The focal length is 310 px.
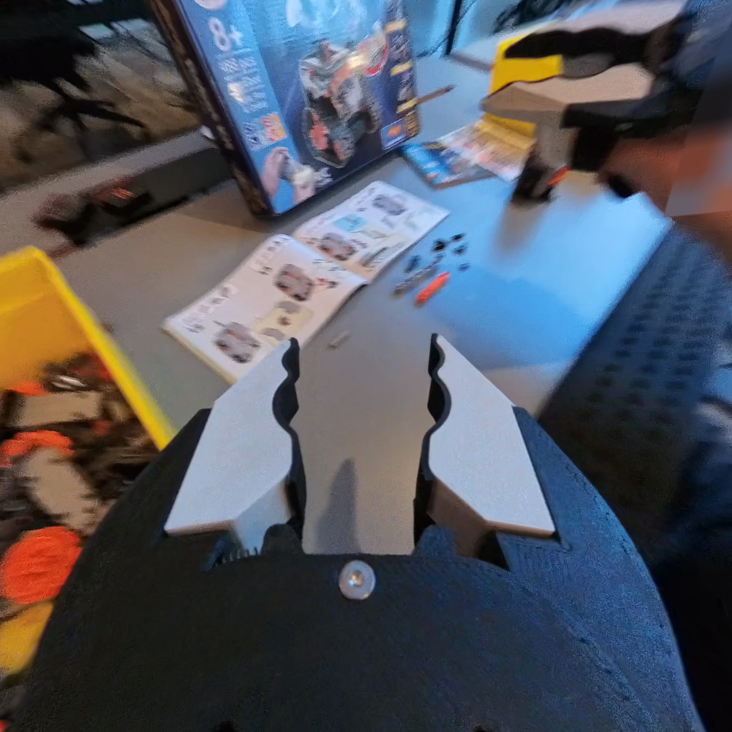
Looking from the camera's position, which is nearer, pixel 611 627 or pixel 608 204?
pixel 611 627

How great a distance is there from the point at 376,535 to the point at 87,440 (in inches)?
8.88

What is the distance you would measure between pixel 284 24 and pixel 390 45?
0.551 ft

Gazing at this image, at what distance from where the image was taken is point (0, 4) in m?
0.917

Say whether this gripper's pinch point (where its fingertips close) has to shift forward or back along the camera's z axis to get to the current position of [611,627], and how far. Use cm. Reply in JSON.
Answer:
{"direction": "back", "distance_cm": 10.5}

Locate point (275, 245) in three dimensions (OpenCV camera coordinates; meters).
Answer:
(-0.104, -0.140, 0.356)

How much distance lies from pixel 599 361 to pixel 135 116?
9.963 ft

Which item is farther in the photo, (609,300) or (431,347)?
(609,300)

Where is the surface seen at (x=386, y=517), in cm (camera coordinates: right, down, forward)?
(1.5, 11.2, 22.7)

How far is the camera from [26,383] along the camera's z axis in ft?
0.787

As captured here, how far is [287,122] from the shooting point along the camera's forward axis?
34.9cm

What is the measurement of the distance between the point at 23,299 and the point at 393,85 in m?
0.497

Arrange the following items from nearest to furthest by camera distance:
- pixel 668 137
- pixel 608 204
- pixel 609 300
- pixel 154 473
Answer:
1. pixel 154 473
2. pixel 668 137
3. pixel 609 300
4. pixel 608 204

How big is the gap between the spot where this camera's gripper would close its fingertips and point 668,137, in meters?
0.241

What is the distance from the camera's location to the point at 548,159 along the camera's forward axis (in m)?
0.245

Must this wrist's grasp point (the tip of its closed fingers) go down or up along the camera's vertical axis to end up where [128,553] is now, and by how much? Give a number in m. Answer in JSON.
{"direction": "down", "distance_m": 0.049}

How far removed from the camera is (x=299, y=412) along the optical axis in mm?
269

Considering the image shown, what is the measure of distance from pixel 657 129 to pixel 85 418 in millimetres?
426

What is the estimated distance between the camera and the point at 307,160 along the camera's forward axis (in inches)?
14.90

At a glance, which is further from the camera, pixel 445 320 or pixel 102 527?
pixel 445 320

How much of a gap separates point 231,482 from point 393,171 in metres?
0.536

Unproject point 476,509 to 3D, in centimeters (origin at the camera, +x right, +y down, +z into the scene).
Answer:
(2.3, 3.0, 6.4)

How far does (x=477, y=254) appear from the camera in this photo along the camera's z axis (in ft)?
1.271

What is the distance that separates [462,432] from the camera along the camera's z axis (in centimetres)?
8.2

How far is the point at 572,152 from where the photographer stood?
23.1cm

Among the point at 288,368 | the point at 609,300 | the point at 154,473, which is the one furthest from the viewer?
the point at 609,300

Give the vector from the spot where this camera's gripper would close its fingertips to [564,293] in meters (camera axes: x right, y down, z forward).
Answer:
(0.231, -0.069, 0.203)
